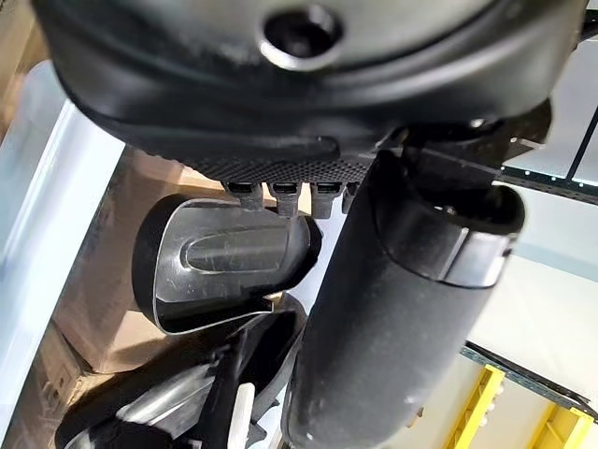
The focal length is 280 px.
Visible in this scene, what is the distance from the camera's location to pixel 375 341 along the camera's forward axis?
2.73 inches

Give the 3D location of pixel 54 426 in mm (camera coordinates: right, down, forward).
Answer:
(-267, 189, 282)

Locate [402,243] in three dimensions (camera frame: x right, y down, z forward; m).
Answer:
(0.018, 0.001, 0.058)

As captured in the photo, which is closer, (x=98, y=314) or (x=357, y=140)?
(x=357, y=140)

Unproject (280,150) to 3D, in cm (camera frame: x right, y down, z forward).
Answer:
(-0.8, -2.1, 6.7)

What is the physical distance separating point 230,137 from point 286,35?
2.4cm

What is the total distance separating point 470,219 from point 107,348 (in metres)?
0.348

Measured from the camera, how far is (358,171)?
0.328 ft

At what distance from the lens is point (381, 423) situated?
0.082 meters

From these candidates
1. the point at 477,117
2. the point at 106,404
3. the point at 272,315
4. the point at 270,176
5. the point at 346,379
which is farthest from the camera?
the point at 272,315

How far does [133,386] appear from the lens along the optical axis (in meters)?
0.293

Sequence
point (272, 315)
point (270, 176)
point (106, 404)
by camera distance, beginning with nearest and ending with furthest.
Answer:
point (270, 176) < point (106, 404) < point (272, 315)

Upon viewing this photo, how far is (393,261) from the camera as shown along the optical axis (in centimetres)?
6.0

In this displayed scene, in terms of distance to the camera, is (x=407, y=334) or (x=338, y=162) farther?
(x=338, y=162)

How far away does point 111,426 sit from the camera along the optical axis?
26.8 cm

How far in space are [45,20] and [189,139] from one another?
0.030 meters

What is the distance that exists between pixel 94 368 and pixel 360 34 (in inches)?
14.58

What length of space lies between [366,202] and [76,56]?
62 millimetres

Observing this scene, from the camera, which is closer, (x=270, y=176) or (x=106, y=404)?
(x=270, y=176)

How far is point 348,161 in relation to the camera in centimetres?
9.0

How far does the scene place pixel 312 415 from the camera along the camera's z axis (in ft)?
0.284

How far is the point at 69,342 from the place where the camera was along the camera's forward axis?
0.991 feet

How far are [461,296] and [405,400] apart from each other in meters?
0.037
